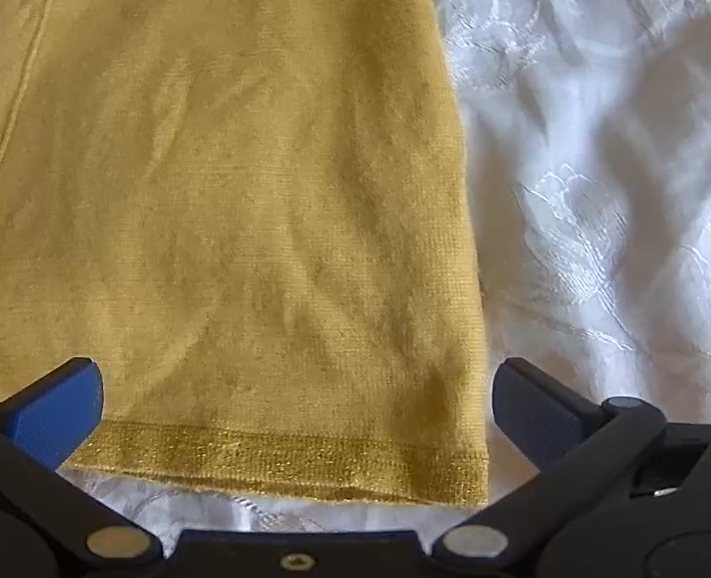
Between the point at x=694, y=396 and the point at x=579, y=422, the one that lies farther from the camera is the point at x=694, y=396.
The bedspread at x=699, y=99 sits 0.181 m from the camera.
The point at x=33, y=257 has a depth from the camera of 0.195 m.
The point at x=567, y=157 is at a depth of 0.188 m.
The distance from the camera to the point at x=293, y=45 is 0.206 m.
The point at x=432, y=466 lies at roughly 0.168 m from the camera.
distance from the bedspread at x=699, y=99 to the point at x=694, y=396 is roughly 0.102 m
